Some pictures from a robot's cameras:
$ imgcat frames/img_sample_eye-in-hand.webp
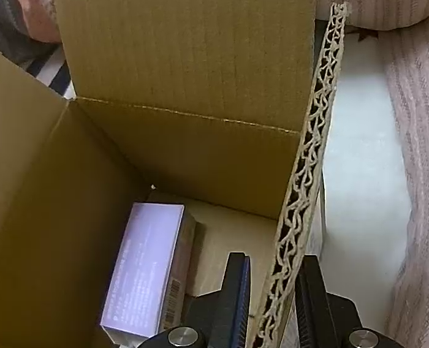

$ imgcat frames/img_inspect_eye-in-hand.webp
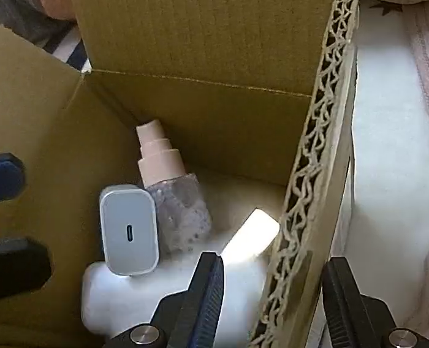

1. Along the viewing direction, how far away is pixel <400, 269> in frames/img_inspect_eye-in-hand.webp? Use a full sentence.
The estimated depth of pixel <400, 269> in frames/img_inspect_eye-in-hand.webp from the camera is 19.1 cm.
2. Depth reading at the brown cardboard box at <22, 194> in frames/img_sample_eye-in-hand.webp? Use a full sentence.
The range from the camera to the brown cardboard box at <22, 194> in frames/img_sample_eye-in-hand.webp is 18.3 cm.
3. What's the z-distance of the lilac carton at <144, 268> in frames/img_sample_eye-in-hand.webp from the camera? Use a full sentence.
The image puts the lilac carton at <144, 268> in frames/img_sample_eye-in-hand.webp at a depth of 22.4 cm.
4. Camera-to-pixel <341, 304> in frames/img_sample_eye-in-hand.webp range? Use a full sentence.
Pixel <341, 304> in frames/img_sample_eye-in-hand.webp appears at a camera distance of 9.1 cm.
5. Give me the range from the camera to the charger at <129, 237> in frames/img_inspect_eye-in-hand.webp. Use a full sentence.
The depth at the charger at <129, 237> in frames/img_inspect_eye-in-hand.webp is 18.1 cm.
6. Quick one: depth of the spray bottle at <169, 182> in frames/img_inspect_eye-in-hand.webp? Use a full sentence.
From where the picture was taken, the spray bottle at <169, 182> in frames/img_inspect_eye-in-hand.webp is about 19.9 cm away.
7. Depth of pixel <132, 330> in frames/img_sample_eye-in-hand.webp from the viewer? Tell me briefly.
Pixel <132, 330> in frames/img_sample_eye-in-hand.webp sits 20.4 cm from the camera.
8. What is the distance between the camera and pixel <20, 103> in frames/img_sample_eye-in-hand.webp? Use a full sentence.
The z-distance from the camera to pixel <20, 103> in frames/img_sample_eye-in-hand.webp is 18.3 cm.
